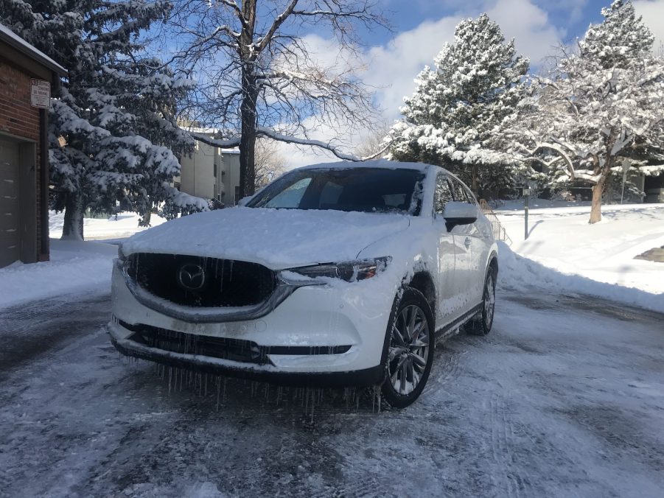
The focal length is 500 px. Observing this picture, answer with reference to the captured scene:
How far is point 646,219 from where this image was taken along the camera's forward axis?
896 inches

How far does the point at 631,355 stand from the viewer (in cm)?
478

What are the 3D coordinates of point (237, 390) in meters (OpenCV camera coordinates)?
(-0.63, 0.95, 3.34)

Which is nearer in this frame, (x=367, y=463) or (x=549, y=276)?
(x=367, y=463)

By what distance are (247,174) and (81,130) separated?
465cm

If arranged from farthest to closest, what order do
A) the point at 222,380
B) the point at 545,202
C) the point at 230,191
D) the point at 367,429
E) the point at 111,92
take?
1. the point at 230,191
2. the point at 545,202
3. the point at 111,92
4. the point at 222,380
5. the point at 367,429

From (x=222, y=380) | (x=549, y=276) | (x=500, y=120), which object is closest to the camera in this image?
(x=222, y=380)

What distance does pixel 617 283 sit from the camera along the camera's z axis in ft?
32.2

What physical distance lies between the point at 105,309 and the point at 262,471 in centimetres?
449

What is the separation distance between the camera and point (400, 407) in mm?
3100

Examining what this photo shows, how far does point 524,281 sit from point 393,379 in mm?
8053

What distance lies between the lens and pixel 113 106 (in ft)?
43.7

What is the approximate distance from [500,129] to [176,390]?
29.3 metres

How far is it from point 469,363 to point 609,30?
35367 millimetres

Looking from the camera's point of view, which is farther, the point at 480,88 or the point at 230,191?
the point at 230,191

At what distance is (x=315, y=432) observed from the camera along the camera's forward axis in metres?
2.77

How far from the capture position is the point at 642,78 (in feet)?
70.1

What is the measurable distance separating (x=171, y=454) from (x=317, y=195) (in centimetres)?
243

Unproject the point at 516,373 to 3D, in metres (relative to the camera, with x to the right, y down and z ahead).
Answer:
(1.49, 1.01, 4.02)

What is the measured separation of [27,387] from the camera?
3.29 m

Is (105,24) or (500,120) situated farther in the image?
(500,120)

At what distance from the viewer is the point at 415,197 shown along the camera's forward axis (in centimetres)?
393

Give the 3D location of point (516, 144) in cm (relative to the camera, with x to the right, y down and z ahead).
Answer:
(922, -520, 2486)
